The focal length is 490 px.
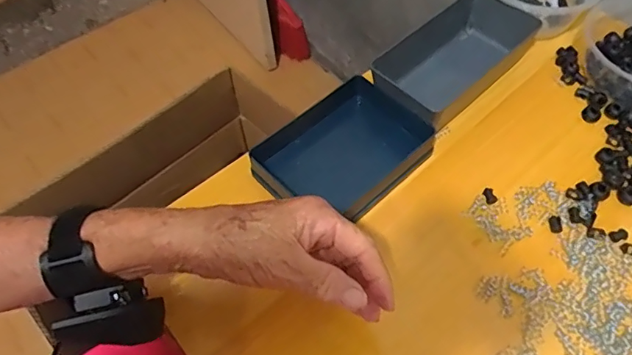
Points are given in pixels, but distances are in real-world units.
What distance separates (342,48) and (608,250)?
87.0cm

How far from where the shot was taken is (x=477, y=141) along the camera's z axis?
0.488 metres

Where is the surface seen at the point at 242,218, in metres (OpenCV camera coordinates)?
(-0.045, 0.025, 0.308)

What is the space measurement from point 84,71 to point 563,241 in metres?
1.090

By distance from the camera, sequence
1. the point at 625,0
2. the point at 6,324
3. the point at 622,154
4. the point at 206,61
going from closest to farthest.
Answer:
the point at 622,154, the point at 625,0, the point at 6,324, the point at 206,61

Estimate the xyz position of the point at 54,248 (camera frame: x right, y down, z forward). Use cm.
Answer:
(-16.3, 4.4, 32.1)

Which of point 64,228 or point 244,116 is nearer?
point 64,228

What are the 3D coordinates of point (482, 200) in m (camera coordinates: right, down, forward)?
(0.152, 0.021, 0.445)

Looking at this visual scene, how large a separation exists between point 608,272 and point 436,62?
276mm

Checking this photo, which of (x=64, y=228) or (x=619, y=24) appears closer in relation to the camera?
(x=64, y=228)

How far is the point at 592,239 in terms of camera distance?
419mm

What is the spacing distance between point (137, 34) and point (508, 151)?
3.417 feet

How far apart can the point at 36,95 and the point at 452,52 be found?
98.0 centimetres

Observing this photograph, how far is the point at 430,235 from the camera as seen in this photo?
0.428 metres

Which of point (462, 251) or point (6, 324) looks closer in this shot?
point (462, 251)

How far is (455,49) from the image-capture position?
558 mm

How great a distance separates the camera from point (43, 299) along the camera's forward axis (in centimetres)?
35.1

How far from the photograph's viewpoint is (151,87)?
121.0cm

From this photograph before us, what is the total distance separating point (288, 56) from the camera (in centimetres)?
131.4

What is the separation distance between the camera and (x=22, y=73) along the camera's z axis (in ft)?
3.687

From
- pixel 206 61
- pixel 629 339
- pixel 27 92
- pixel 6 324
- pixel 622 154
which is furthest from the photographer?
pixel 206 61

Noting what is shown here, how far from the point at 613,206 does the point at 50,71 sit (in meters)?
1.142

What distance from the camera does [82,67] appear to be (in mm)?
1151
